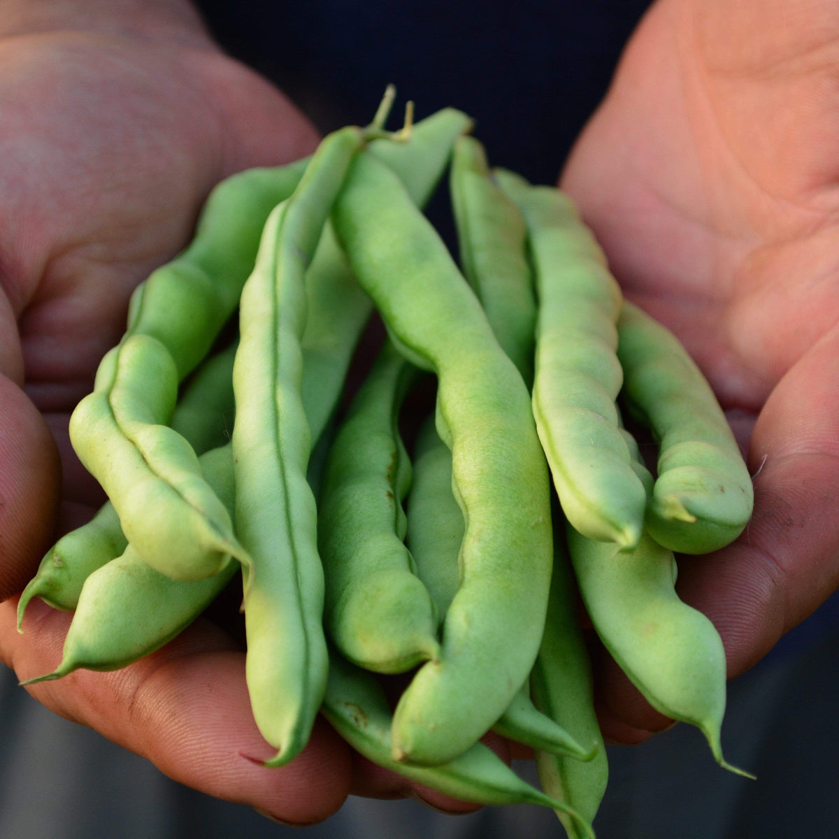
(1) Between the green bean pod seen at x=282, y=464 and the surface at x=670, y=409, how far is it in m? No need to be exact. Format: JSON
Solution: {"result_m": 0.09}
(2) Depth of the green bean pod seen at x=282, y=464 from the viewer in m? No need to be exact. Format: JSON
Solution: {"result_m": 0.25}
(3) What distance is the surface at x=791, y=397 from the camera at in m? No need to be exact. Format: JSON
Solution: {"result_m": 0.30}
(4) please estimate depth for the surface at x=793, y=412
Use m. No need to be exact. Format: JSON
Solution: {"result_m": 0.30}
(5) Estimate depth: the surface at x=670, y=409. Use m. No need to be exact. Format: JSON
Solution: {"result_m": 0.29}
